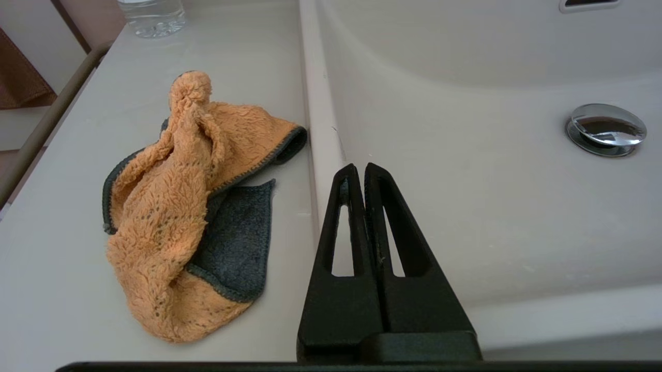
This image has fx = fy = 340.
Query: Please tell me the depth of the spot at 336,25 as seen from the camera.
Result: 338 mm
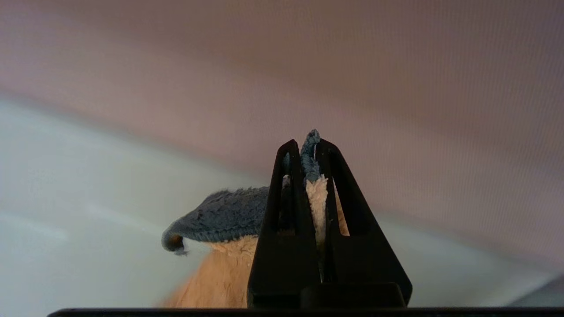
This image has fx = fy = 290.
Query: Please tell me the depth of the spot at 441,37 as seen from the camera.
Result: 162 mm
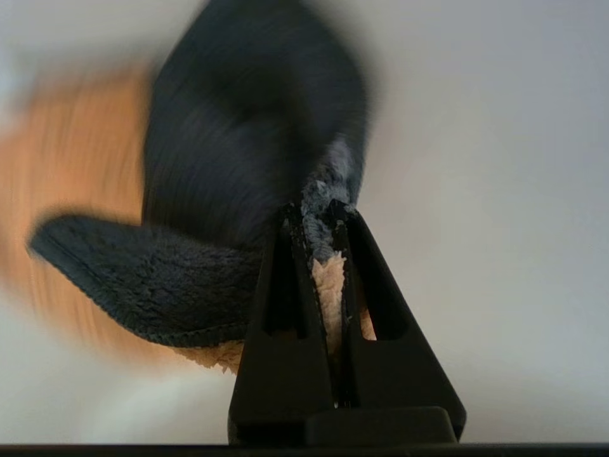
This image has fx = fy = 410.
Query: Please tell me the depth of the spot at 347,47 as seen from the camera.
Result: 166 mm
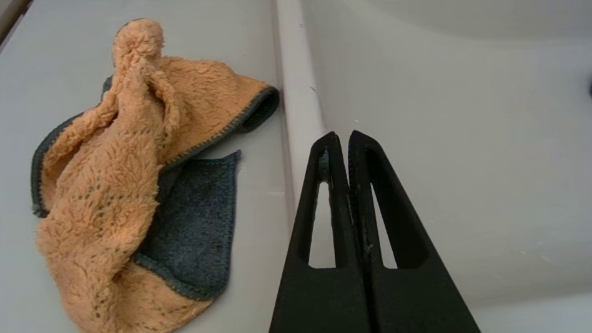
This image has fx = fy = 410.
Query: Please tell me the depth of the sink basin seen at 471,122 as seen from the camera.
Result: 305 mm
